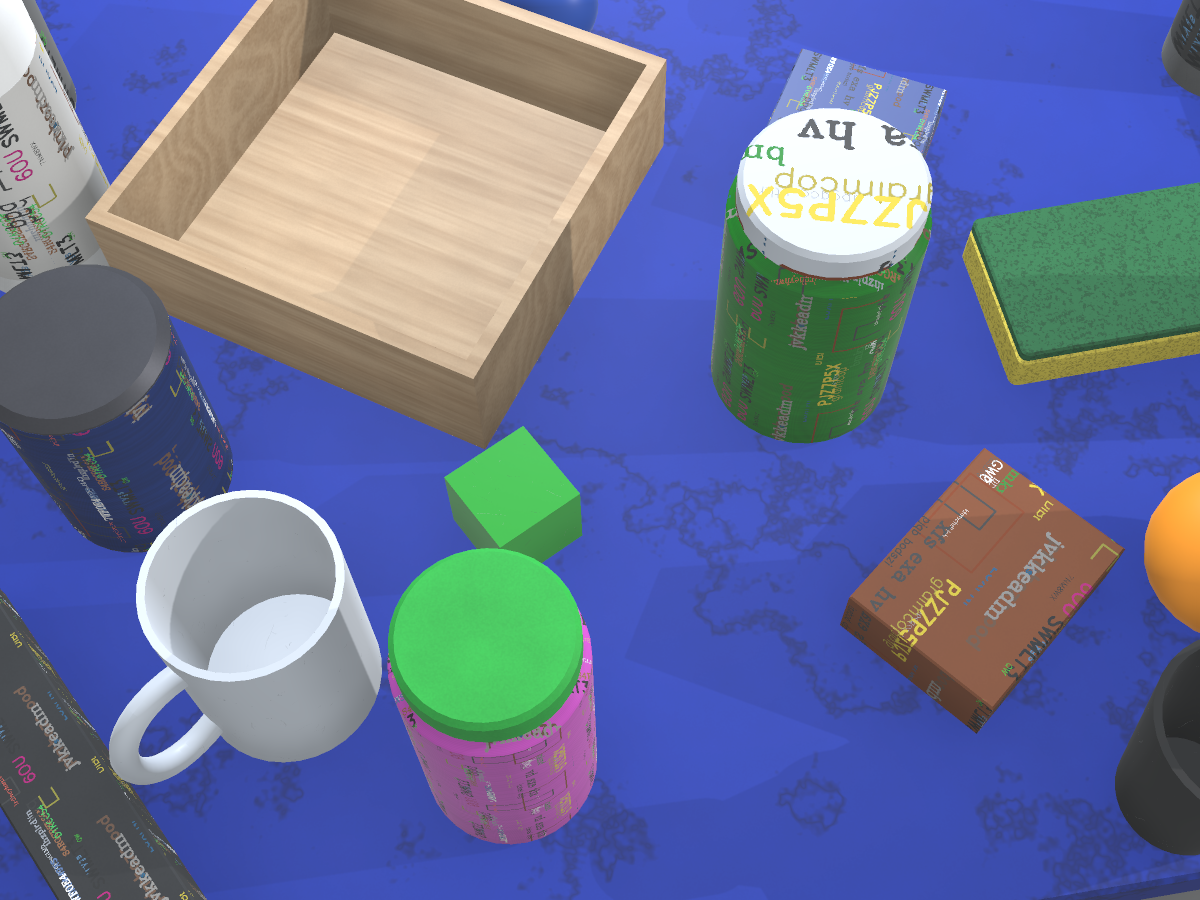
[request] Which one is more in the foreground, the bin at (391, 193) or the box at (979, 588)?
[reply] box
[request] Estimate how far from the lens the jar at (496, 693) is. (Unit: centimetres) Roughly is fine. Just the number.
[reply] 46
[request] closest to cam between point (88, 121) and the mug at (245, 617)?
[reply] mug at (245, 617)
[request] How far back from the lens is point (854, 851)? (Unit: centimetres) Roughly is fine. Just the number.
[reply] 57
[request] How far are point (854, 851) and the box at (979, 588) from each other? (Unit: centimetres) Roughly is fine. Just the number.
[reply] 11
